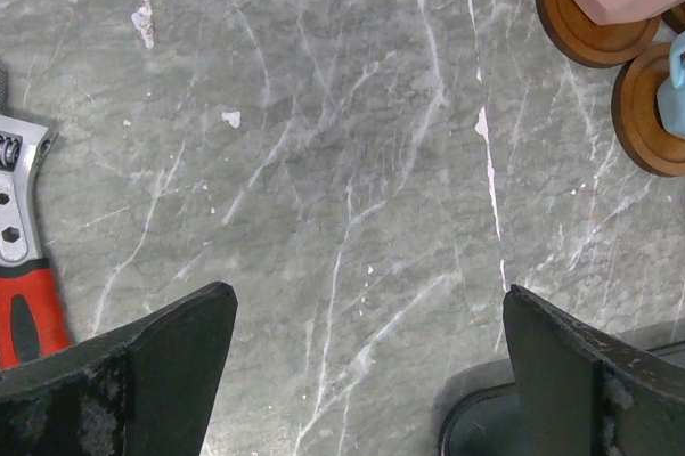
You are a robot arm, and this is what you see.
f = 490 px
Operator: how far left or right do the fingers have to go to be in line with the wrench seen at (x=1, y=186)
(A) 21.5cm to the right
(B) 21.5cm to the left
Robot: B
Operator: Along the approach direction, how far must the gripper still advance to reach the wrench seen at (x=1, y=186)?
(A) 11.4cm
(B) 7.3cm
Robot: A
